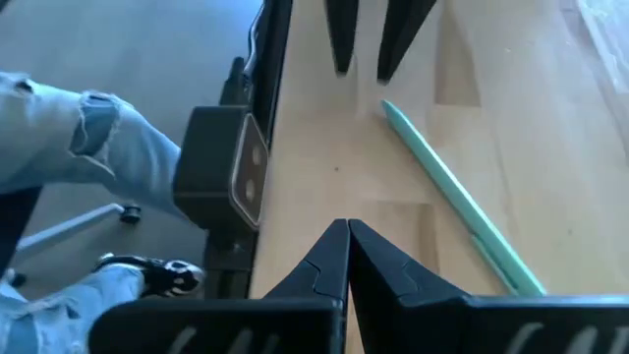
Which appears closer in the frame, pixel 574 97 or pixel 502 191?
pixel 502 191

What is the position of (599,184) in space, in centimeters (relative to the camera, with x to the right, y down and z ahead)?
(16.0, 0.4, 18.1)

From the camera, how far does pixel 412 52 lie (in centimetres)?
22.3

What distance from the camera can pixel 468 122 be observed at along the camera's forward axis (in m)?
0.198

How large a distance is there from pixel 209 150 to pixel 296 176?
2.57 inches

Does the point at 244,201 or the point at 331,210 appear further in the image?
the point at 331,210

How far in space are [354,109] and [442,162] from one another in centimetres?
6.3

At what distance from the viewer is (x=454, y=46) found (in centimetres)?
22.6

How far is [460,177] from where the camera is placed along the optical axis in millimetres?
182

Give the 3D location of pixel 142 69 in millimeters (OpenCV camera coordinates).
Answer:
(-702, -423, 1241)

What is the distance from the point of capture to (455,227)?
0.169 m

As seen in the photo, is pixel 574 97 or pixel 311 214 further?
pixel 574 97

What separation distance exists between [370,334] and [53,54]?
170.7 centimetres

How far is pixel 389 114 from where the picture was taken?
19.7 cm

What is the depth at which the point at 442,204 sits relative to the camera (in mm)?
175

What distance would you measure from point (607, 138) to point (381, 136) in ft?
0.459

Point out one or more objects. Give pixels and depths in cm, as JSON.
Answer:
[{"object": "pen", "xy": [452, 197], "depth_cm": 17.5}]

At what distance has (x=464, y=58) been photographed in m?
0.221
